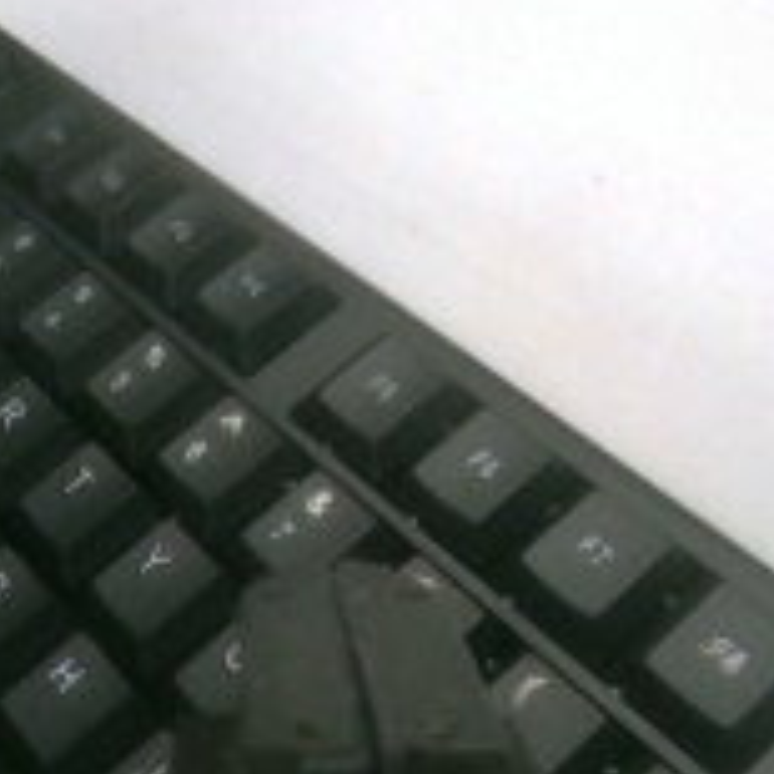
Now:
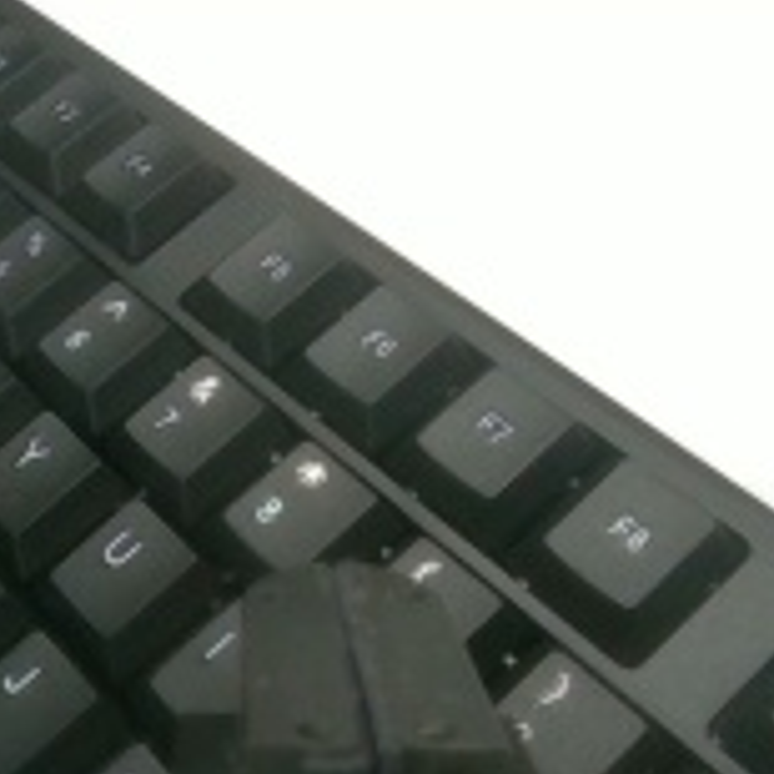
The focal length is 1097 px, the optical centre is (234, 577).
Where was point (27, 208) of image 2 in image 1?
[146, 321]
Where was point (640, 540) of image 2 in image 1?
[737, 661]
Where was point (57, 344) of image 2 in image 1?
[177, 455]
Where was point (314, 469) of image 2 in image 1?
[423, 584]
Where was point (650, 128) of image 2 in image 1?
[731, 248]
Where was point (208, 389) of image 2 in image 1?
[322, 503]
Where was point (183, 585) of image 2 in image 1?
hidden
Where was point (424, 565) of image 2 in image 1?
[531, 679]
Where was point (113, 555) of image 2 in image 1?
[234, 660]
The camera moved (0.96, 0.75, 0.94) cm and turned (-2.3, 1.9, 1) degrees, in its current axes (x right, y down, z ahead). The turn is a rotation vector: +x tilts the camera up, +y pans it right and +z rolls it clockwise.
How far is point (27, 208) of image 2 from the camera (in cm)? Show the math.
In image 1: (146, 321)
Lens distortion: small
Corrected for the turn = (146, 321) rotated by (2.3, -1.9, -1) degrees = (103, 275)
Shift in x = 103 - 27 = 76 px
Pixels from centre = 103 - 234 = -131 px
Depth = (focal length * move right - pixels from centre * move ahead) / shift = (1097 * 0.96 - (-131) * 0.94) / 76 = (1053.12 - (-123.14)) / 76 = 1176.26 / 76 = 15.5 cm
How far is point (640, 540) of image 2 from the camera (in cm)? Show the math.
In image 1: (737, 661)
Lens distortion: small
Corrected for the turn = (737, 661) rotated by (2.3, -1.9, -1) degrees = (694, 608)
Shift in y = 608 - 540 = 68 px
Pixels from centre = 608 - 577 = 31 px
Depth = (focal length * move down - pixels from centre * move ahead) / shift = (1097 * 0.75 - 31 * 0.94) / 68 = (822.75 - 29.14) / 68 = 793.61 / 68 = 11.7 cm
